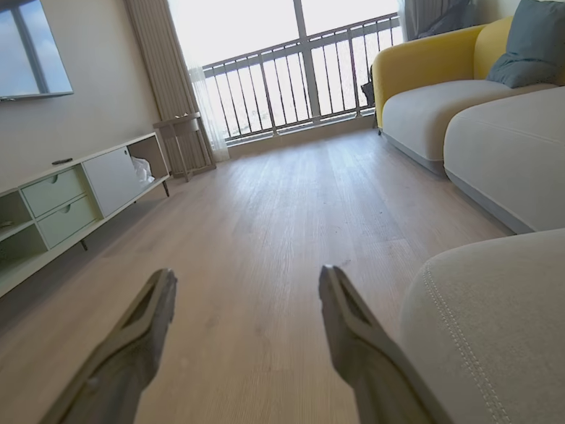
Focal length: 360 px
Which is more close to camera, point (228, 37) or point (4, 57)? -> Point (4, 57).
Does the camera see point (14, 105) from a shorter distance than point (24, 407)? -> Nope.
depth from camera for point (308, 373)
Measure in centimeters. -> 81 cm.
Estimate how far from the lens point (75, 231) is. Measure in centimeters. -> 167 cm.
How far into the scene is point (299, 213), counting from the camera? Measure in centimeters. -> 178 cm.
